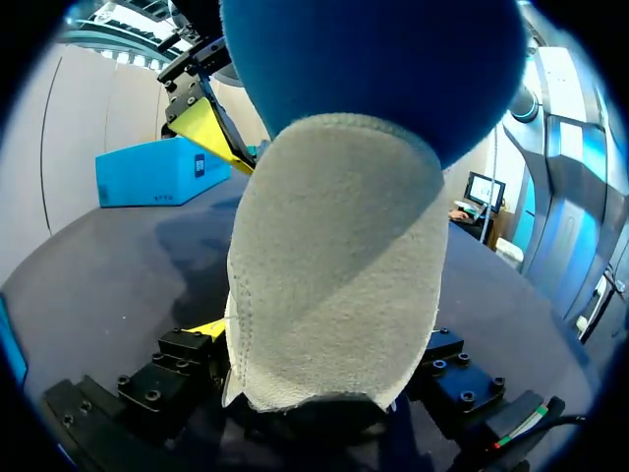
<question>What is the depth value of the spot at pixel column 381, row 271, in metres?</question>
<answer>Around 0.046 m</answer>
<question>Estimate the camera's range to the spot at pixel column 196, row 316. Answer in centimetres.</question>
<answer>Around 13.4 cm</answer>
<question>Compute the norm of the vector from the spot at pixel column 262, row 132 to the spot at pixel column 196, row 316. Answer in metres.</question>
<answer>Around 2.493 m</answer>
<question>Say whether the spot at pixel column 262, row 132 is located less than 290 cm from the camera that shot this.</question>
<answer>Yes</answer>
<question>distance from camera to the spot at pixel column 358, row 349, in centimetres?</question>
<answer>Around 4.9 cm</answer>
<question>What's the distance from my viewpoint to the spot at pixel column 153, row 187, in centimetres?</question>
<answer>Around 33.4 cm</answer>
